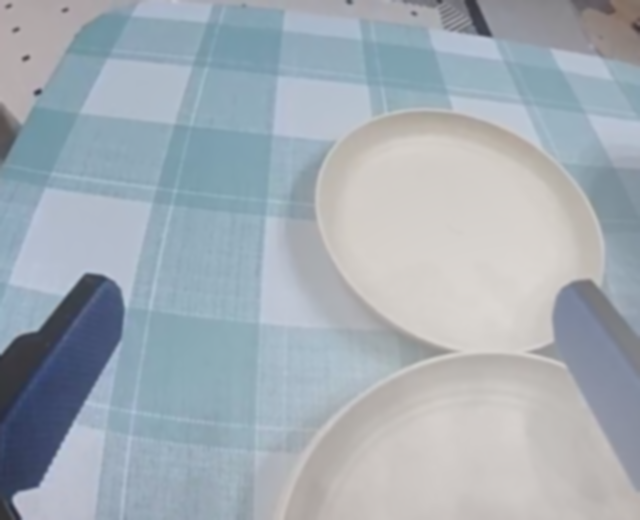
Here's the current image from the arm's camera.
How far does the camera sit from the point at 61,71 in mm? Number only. 445
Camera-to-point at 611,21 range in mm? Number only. 1874
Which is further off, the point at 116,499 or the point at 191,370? point at 191,370
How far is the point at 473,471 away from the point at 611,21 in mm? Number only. 2322
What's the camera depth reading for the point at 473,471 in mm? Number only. 284
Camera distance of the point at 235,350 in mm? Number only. 324
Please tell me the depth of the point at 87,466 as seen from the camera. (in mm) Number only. 263
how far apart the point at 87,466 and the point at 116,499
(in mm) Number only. 25
